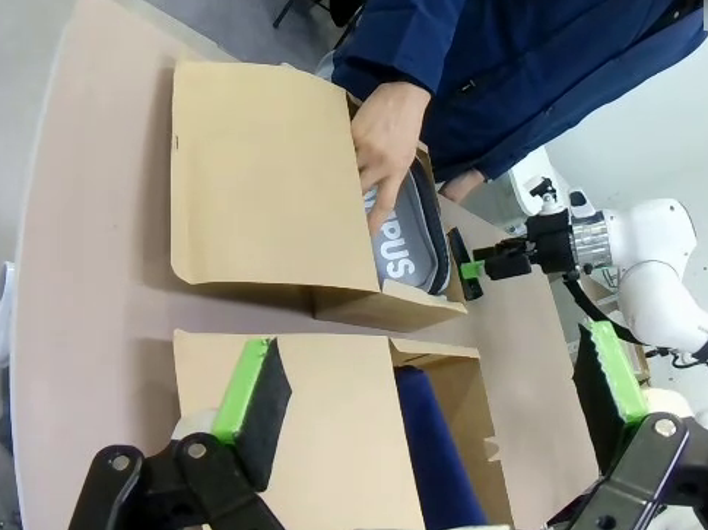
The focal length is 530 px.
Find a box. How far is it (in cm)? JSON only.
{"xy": [266, 189], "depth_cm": 43.8}
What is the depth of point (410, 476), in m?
0.403
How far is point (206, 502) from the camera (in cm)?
7.9
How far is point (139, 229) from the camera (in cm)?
37.4
